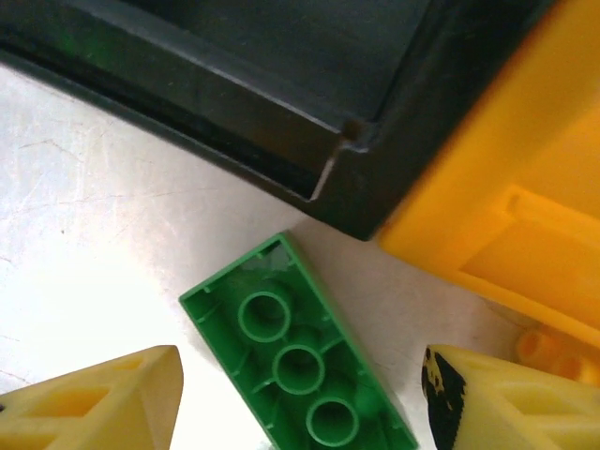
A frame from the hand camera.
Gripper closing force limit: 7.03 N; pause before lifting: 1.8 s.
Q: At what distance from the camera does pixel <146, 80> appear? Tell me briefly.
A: 75 millimetres or so.
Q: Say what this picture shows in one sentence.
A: A close-up wrist-camera view shows an upturned green toy brick on a pale, scuffed surface, near a black object and an orange-yellow one, with two yellowish gripper fingers at the bottom.
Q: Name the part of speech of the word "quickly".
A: Adverb
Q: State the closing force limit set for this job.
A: The closing force limit is 7.03 N.
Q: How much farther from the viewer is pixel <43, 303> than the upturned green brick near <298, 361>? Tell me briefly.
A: 23 millimetres farther.
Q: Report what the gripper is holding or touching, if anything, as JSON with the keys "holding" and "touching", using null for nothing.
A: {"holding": null, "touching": null}
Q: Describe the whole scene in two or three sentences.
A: A green toy brick lies with its hollow underside facing up, showing three round tubes, on a light, scratched surface. A black plastic object with a raised rim fills the top of the view, and an orange-yellow plastic object sits at the right. Two yellowish gripper fingers reach in from the bottom corners.
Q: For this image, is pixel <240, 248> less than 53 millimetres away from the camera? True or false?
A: false
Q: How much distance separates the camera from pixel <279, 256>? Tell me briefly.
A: Around 97 millimetres.
